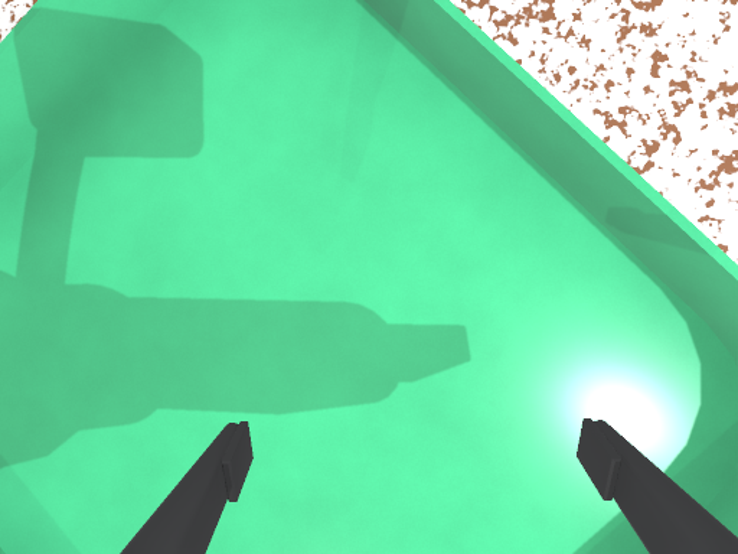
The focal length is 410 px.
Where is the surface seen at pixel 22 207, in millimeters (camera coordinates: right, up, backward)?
(-158, 32, -187)

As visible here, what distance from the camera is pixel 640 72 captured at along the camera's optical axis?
0.161 metres

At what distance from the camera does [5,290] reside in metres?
0.188

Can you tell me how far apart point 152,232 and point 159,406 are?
0.075 metres

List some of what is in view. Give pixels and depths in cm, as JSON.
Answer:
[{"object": "tray", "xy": [336, 286], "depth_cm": 17.0}]

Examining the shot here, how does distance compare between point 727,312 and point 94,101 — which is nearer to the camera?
point 727,312

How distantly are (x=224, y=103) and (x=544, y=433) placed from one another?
0.189 m

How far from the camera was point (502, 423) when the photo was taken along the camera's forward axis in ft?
0.531

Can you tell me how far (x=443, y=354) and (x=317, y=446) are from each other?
0.211 feet

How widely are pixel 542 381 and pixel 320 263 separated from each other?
0.100 m

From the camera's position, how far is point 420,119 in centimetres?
16.8

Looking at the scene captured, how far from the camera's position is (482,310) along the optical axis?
0.536 feet

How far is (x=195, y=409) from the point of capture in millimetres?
176

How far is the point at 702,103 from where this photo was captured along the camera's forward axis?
158 mm

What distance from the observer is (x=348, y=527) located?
168 mm

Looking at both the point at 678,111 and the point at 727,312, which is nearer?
the point at 727,312

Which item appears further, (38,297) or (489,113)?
(38,297)

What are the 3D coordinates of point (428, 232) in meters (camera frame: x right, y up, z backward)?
(0.024, 0.018, -0.166)
